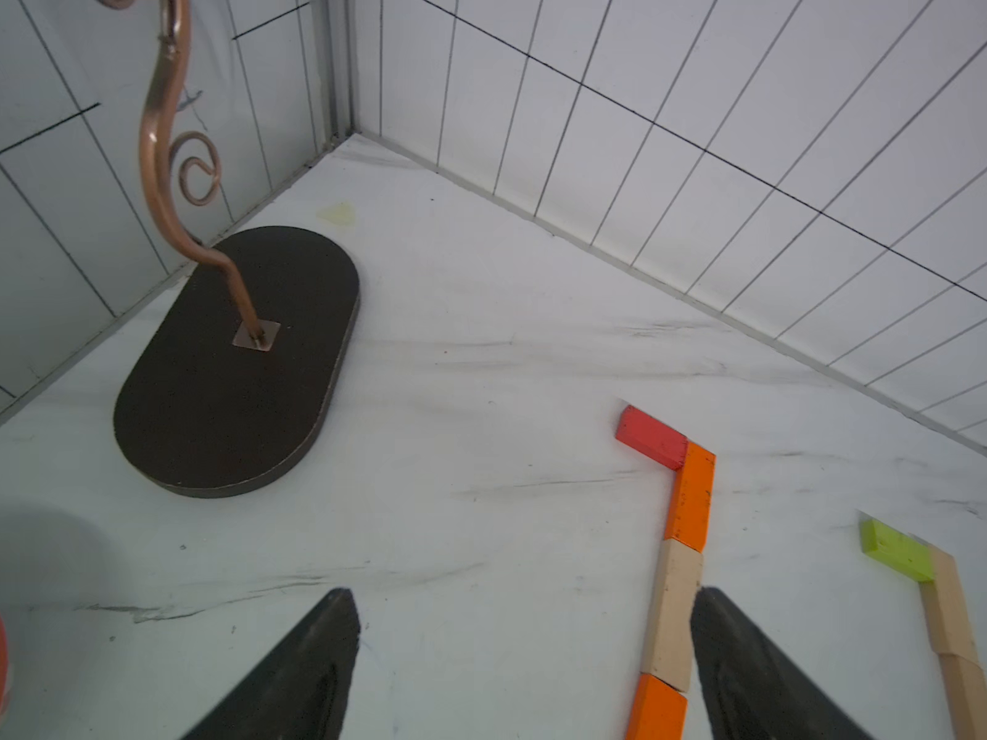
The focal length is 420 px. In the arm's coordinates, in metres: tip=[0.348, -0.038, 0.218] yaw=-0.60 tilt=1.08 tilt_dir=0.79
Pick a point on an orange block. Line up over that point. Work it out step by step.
Orange block: pixel (660, 705)
Spot straight below the gripper: (411, 642)
Offset right in the image ≈ 0.160 m
Offset up in the image ≈ -0.031 m
Image right, in the arm's axes = (cos(yaw), sin(yaw)) = (cos(-0.60), sin(-0.60)) = (0.825, -0.565)
Image up, in the arm's axes = (-sin(yaw), cos(yaw)) = (0.565, 0.825)
Move = offset right × image right + offset up × image up = 0.160 × (0.825, -0.565) + (-0.031) × (0.565, 0.825) = (0.114, -0.116) m
Goal = tip + move = (0.348, -0.038) + (0.114, -0.116) = (0.462, -0.154) m
Distance to move = √(0.114² + (-0.116)²) = 0.163 m
Lined up before the move (within 0.02 m)? 0.163 ≥ 0.02, so no
